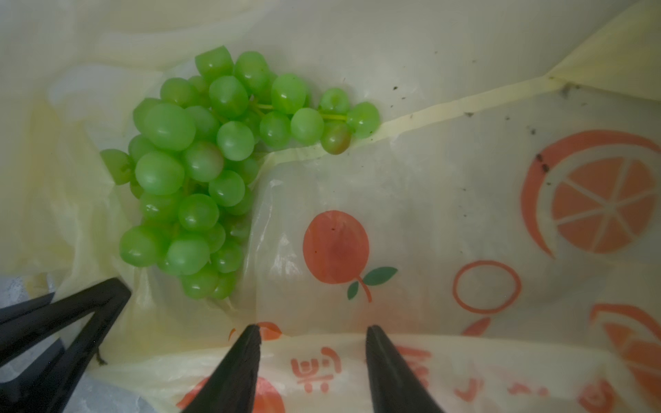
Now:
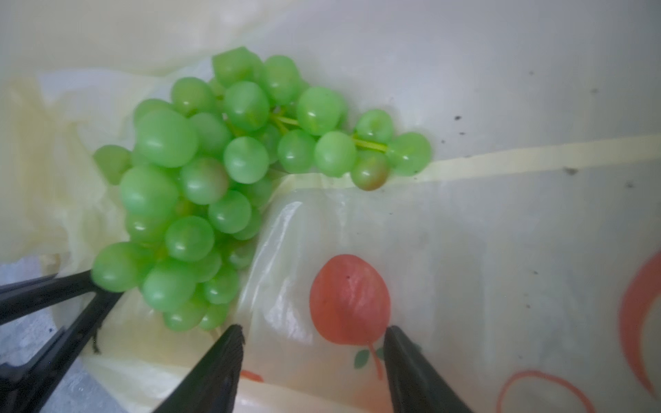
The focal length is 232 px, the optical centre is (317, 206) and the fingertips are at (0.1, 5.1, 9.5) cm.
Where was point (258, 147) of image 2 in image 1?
[244, 128]
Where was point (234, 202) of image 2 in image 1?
[229, 179]
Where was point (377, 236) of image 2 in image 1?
[349, 190]
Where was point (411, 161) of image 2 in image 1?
[366, 125]
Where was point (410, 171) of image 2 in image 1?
[366, 132]
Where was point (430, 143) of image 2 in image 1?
[378, 109]
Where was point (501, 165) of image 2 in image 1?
[428, 117]
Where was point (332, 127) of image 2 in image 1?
[301, 106]
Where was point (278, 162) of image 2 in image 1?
[260, 143]
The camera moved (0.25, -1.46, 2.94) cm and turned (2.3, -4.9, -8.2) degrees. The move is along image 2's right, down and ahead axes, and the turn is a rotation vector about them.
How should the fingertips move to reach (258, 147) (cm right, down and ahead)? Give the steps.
In image 1: (244, 128)
Lens distortion: small, but non-square pixels can throw off triangulation
Depth by eye: about 10.1 cm
Right of the camera: about -2.6 cm
Down from the camera: about -2.4 cm
Offset = (right, down, depth) - fingertips = (-2.6, -2.4, 10.1) - (0.1, 5.1, 9.5) = (-2.7, -7.5, 0.6) cm
If I closed now, would that point be between the fingertips? no
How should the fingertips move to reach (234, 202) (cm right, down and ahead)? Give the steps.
In image 1: (229, 179)
Lens distortion: small, but non-square pixels can throw off triangulation
Depth by eye: about 10.6 cm
Right of the camera = (x - centre x) * depth / focal length = (234 - 317) * 10.6 / 232 = -3.8 cm
Down from the camera = (y - centre y) * depth / focal length = (202 - 206) * 10.6 / 232 = -0.2 cm
Offset = (right, down, depth) - fingertips = (-3.8, -0.2, 10.6) - (0.1, 5.1, 9.5) = (-3.9, -5.3, 1.1) cm
If I closed now, would that point be between the fingertips? no
